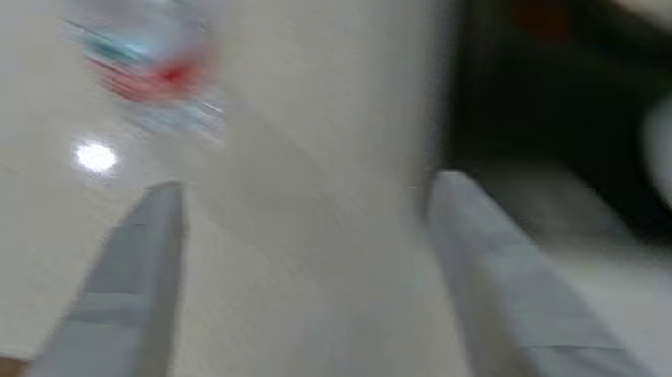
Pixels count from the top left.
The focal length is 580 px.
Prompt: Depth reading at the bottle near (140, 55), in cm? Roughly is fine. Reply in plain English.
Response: The camera is separated from the bottle near (140, 55) by 26 cm.

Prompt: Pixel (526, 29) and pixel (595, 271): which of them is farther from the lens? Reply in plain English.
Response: In terms of distance to the camera, between pixel (526, 29) and pixel (595, 271) the larger belongs to pixel (595, 271).

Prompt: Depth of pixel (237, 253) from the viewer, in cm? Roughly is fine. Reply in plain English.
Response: The estimated depth of pixel (237, 253) from the camera is 34 cm.

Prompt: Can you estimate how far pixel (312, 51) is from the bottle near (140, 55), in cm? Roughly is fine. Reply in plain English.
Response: The actual distance between the bottle near (140, 55) and pixel (312, 51) is close to 16 cm.

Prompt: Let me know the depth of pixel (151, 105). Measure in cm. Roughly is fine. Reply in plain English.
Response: The distance between the lens and pixel (151, 105) is 30 cm.

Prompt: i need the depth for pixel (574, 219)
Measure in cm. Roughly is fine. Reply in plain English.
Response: Looking through the camera, pixel (574, 219) is about 35 cm away.

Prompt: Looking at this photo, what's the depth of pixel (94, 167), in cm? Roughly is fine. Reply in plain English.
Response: The depth of pixel (94, 167) is 35 cm.

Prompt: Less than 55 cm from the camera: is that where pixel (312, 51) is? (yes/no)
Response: yes

